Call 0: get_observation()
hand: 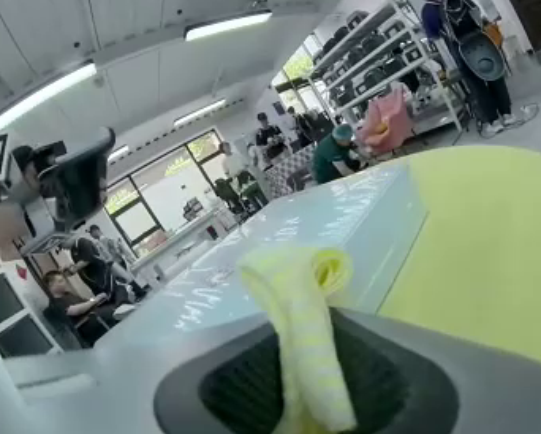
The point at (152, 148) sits 5.07 m from the camera.
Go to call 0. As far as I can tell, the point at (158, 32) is 2.18 m from the camera.
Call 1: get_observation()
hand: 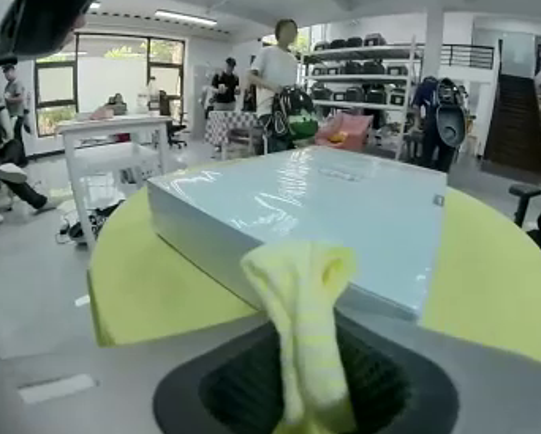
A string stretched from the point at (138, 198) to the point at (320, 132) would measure 3.12 m.
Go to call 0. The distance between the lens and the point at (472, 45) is 1.29 m.
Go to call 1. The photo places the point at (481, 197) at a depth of 2.35 m.
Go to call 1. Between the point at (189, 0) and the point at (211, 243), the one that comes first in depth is the point at (211, 243).
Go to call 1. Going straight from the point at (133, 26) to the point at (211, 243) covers 6.29 m.
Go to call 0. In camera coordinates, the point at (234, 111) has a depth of 5.34 m.
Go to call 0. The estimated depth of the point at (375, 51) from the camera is 2.48 m.
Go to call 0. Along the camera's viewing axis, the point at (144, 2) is 1.69 m out.
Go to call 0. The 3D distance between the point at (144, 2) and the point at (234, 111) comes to 3.70 m.
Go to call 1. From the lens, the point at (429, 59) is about 2.42 m away.
